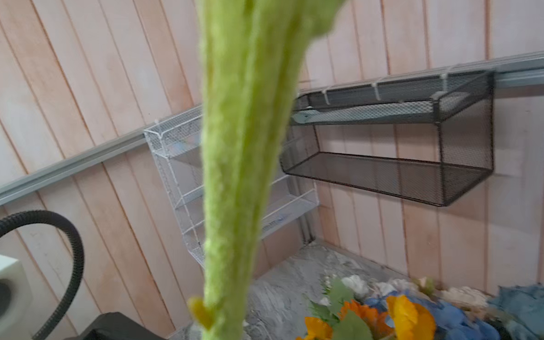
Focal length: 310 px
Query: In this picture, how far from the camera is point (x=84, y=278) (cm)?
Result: ~60.5 cm
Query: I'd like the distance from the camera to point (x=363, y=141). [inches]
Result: ~27.3 in
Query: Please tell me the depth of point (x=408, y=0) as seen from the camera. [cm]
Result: ~54.3 cm
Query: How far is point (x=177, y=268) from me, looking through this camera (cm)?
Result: ~73.1 cm
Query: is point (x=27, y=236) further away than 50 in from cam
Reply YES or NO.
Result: NO
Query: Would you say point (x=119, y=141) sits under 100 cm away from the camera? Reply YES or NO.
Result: YES
